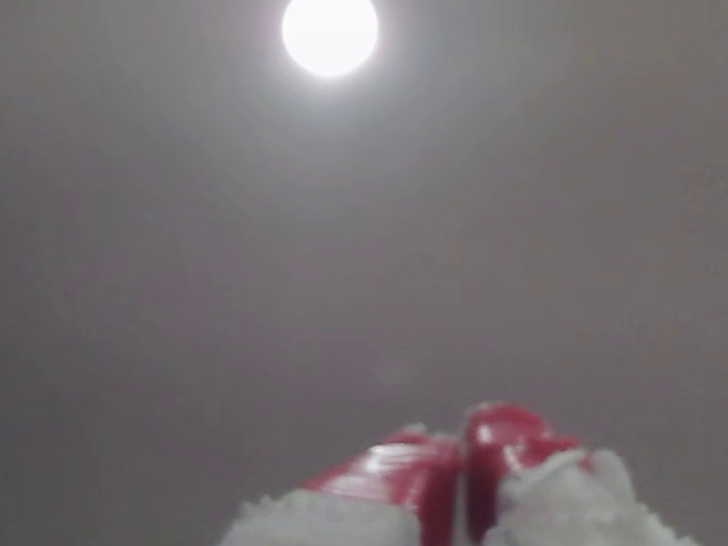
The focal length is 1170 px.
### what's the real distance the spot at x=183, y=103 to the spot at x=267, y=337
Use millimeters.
234 mm

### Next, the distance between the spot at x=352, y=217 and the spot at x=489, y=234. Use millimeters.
122 mm

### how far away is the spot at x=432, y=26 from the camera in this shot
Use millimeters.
1061 mm

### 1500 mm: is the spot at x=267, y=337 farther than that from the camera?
No

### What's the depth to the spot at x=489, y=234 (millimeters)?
1024 mm

